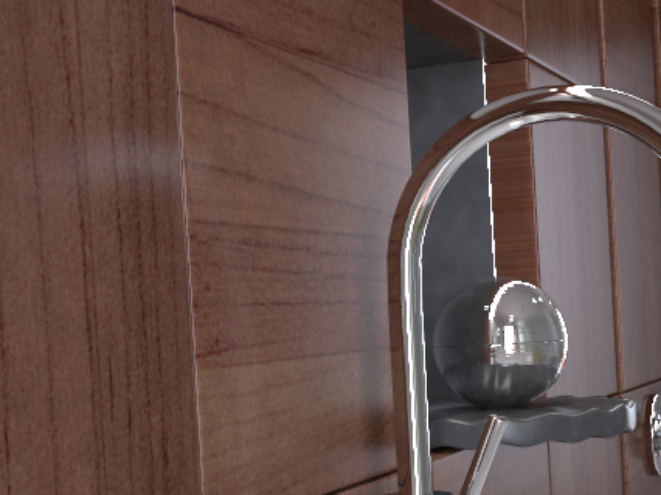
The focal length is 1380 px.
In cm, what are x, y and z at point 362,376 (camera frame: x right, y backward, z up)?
(2, -82, -8)

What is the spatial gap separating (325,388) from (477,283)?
1.00 feet

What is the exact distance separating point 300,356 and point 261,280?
0.19 ft

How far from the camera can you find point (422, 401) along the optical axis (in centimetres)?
75

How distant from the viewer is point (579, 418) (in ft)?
3.17

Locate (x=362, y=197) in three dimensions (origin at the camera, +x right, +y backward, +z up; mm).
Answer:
(19, -841, 30)

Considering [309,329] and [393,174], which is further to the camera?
[393,174]

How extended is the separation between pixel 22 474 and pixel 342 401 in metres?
0.31

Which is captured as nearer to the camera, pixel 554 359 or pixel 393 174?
pixel 393 174

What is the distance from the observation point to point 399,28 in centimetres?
93

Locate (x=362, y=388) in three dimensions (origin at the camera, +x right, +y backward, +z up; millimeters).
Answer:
(19, -819, -84)

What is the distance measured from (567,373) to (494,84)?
0.91 ft

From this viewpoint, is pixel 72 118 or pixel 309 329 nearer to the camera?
pixel 72 118

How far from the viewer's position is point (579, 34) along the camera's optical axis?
1426 millimetres

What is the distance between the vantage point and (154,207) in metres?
0.61

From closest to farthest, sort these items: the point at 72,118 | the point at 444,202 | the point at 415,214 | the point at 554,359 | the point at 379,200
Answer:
the point at 72,118
the point at 415,214
the point at 379,200
the point at 554,359
the point at 444,202

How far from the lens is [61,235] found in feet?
1.78

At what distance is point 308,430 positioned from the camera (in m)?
0.74

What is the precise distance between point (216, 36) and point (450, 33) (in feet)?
1.53

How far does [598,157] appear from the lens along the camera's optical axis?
1.47 metres

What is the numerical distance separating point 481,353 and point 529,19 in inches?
14.5

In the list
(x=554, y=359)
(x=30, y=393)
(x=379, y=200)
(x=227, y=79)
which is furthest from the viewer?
(x=554, y=359)

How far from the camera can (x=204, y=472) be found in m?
0.63
